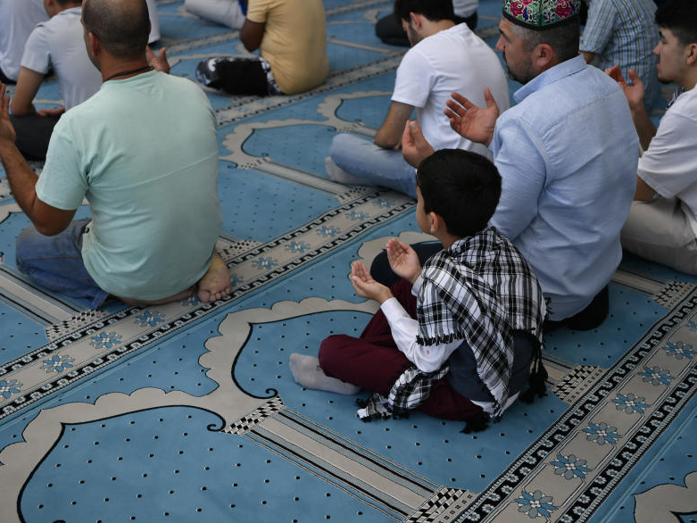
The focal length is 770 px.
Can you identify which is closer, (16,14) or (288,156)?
(288,156)

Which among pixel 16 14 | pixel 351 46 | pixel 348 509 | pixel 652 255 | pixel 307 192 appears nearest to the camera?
pixel 348 509

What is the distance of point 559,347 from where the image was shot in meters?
2.35

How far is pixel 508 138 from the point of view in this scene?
2.12 meters

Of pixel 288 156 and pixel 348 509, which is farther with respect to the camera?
pixel 288 156

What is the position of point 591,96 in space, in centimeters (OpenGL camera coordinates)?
(66, 45, -209)

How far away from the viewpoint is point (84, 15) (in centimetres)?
217

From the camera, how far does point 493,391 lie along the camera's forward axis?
6.31 feet

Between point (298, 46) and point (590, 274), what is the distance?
2.62 metres

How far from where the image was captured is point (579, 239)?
221 cm

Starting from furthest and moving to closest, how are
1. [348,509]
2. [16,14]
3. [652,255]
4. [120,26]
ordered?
1. [16,14]
2. [652,255]
3. [120,26]
4. [348,509]

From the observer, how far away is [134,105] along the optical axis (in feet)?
7.16

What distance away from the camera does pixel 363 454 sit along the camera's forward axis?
1.94 meters

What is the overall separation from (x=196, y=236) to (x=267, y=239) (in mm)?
577

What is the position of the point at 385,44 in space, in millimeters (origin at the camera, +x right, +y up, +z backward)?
(271, 1569, -5582)

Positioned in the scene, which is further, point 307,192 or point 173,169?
point 307,192

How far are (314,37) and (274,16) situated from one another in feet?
0.83

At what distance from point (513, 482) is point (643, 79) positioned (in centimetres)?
263

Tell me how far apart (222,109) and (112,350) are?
2267 millimetres

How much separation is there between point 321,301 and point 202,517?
3.17 feet

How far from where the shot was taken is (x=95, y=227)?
237 cm

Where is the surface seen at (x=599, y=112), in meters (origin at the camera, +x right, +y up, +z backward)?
(0.68, 0.40, -2.09)

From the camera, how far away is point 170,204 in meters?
2.29
